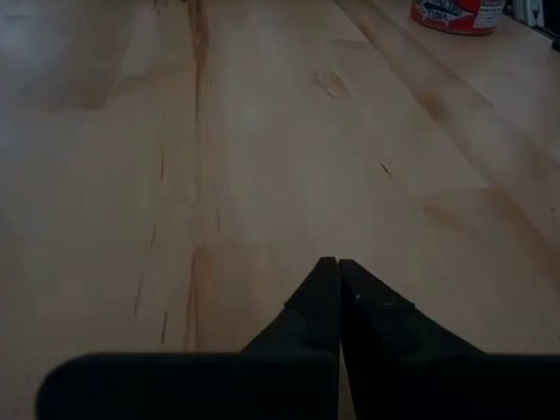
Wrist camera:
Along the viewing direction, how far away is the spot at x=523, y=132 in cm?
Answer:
20.9
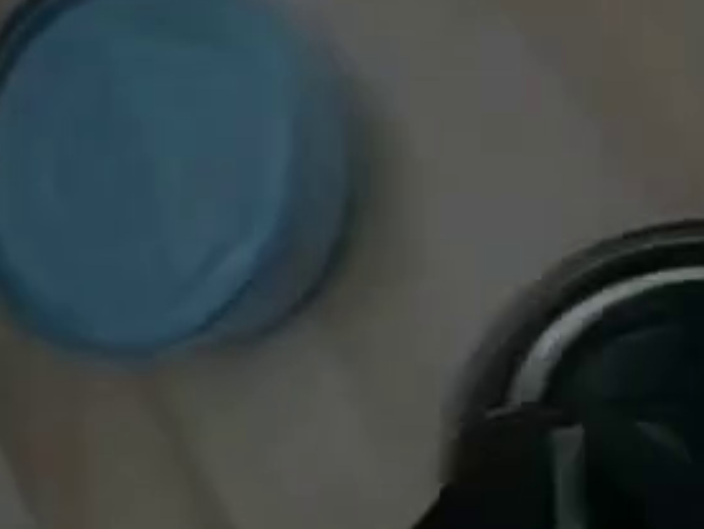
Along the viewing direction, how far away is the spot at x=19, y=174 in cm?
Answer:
19.3
